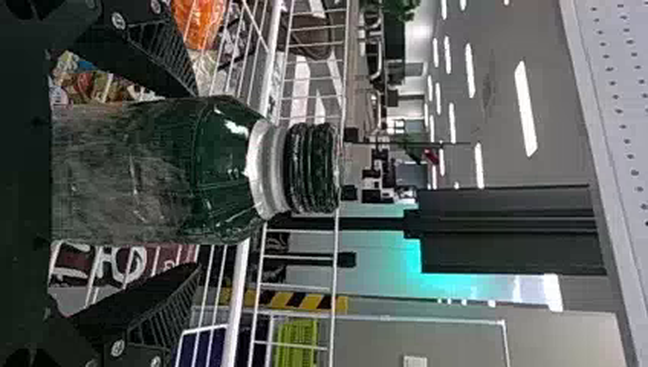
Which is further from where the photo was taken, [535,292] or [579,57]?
[535,292]

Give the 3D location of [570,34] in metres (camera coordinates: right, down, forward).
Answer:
(0.262, -0.160, 0.356)

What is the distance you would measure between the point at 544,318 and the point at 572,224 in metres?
0.796

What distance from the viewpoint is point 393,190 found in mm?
8323

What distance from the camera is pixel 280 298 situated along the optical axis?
193.6 centimetres

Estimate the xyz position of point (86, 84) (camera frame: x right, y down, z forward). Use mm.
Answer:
(-270, -108, 365)

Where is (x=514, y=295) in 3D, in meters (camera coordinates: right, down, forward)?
(1.000, 0.614, 1.777)

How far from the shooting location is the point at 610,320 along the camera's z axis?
5.386 ft

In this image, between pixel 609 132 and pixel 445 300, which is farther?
pixel 445 300

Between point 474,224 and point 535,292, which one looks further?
point 535,292

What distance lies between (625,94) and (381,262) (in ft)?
5.701

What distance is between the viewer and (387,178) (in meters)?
8.420

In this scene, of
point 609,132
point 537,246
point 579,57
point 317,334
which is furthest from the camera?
point 317,334

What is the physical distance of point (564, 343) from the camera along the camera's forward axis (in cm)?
165.0

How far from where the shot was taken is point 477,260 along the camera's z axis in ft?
4.038

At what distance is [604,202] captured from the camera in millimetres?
297

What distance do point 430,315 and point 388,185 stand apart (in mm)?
6644

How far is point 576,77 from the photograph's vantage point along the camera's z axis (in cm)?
34.0

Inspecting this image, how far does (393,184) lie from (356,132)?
22.586 feet

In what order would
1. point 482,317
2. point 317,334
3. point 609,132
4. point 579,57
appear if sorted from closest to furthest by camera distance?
point 609,132 < point 579,57 < point 317,334 < point 482,317

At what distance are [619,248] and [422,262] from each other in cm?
103.6

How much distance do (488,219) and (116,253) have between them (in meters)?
1.164

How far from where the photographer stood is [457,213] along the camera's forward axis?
1216mm
